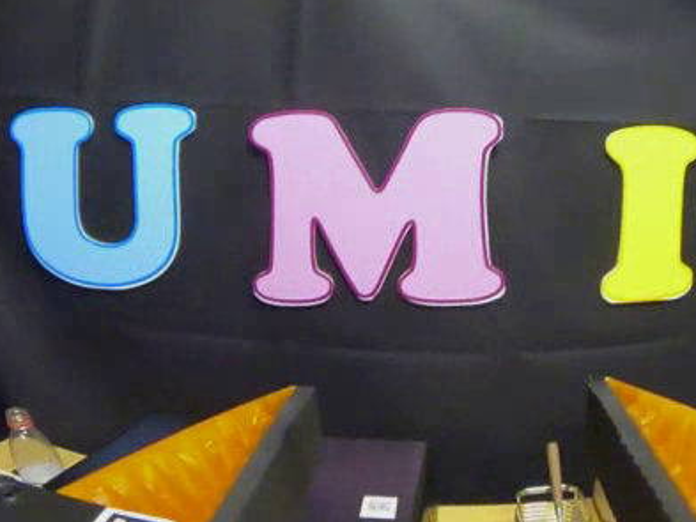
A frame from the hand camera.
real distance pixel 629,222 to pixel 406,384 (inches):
17.8
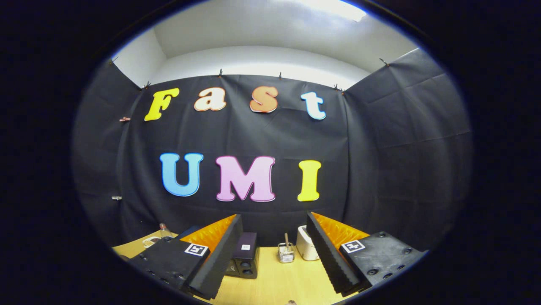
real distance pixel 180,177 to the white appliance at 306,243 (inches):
35.0
